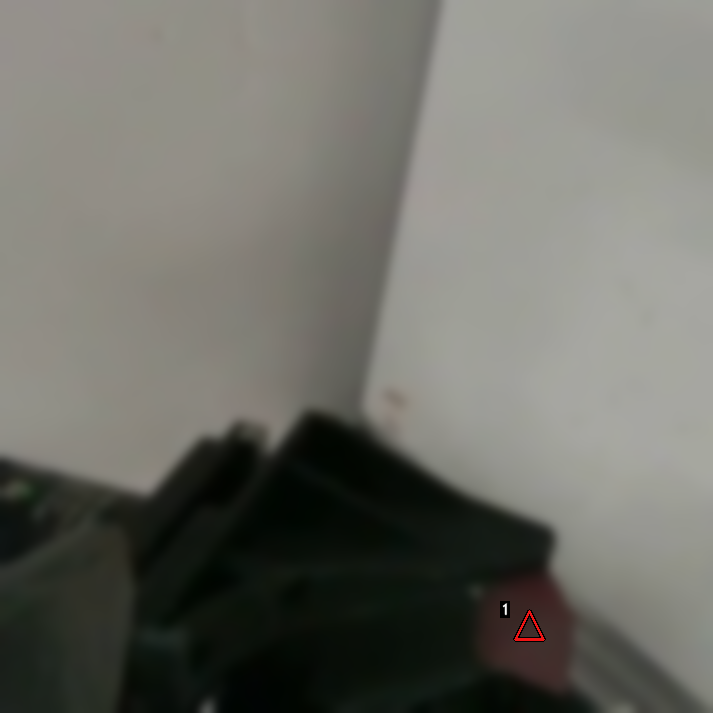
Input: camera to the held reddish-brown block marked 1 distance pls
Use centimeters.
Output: 33.3cm
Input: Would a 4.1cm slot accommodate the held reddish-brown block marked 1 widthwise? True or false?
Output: true
